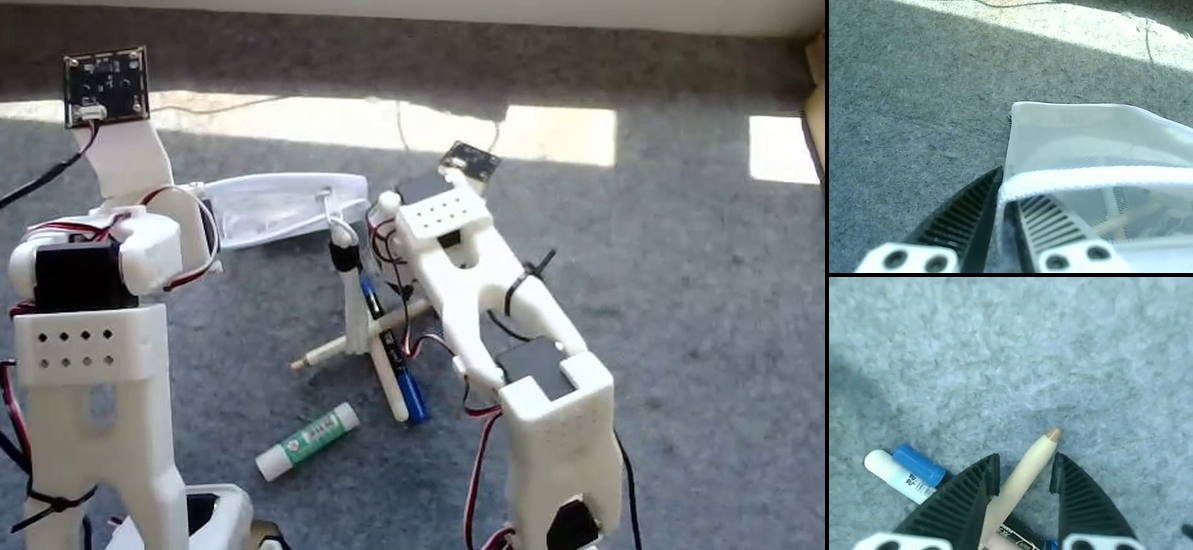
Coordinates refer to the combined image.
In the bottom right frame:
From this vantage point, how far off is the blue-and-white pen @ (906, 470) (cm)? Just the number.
12.5

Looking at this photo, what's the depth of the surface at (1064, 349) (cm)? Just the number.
10.7

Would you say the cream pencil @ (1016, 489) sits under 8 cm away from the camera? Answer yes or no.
no

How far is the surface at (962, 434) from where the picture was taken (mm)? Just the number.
124

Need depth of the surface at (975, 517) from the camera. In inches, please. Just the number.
3.7

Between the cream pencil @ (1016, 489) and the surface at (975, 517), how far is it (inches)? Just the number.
1.2

